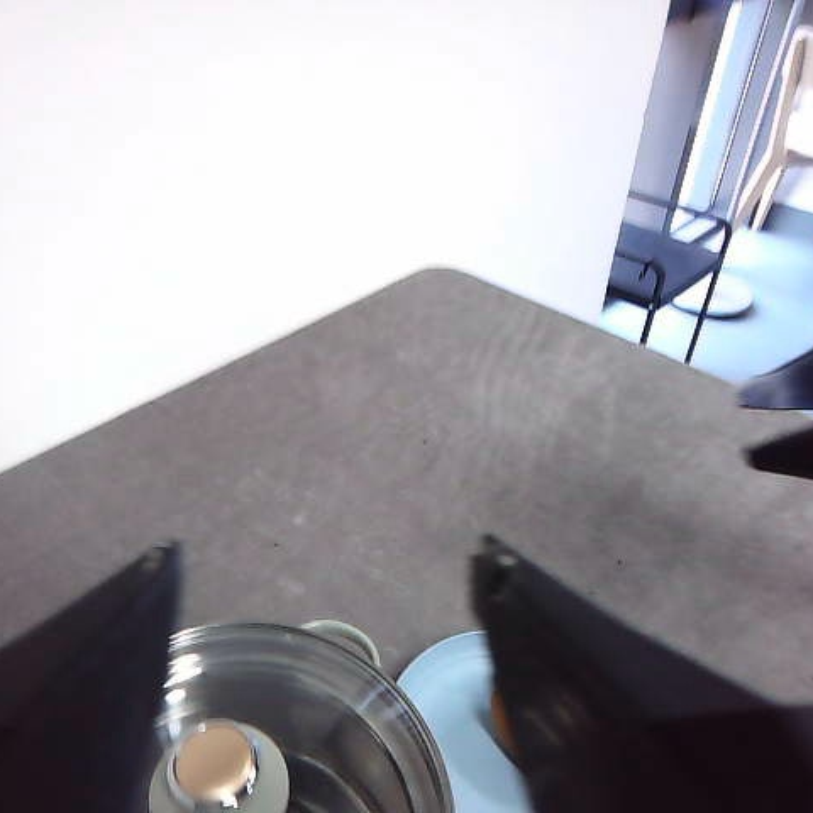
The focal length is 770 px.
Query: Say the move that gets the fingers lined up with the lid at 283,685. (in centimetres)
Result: 2.9 centimeters left, 27.1 centimeters down
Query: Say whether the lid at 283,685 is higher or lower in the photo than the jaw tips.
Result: lower
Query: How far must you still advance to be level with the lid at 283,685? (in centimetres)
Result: 28.9 centimeters
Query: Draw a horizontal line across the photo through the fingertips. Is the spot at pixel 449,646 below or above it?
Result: below
